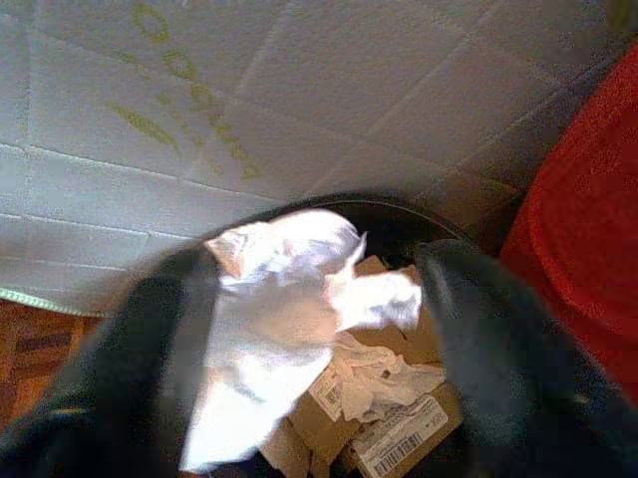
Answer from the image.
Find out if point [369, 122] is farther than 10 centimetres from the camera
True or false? True.
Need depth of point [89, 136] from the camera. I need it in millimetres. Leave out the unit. 276
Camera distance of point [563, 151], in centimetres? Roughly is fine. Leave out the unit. 24
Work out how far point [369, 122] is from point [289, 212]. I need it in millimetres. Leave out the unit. 146
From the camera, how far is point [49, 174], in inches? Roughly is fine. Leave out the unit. 12
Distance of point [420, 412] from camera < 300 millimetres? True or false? False.
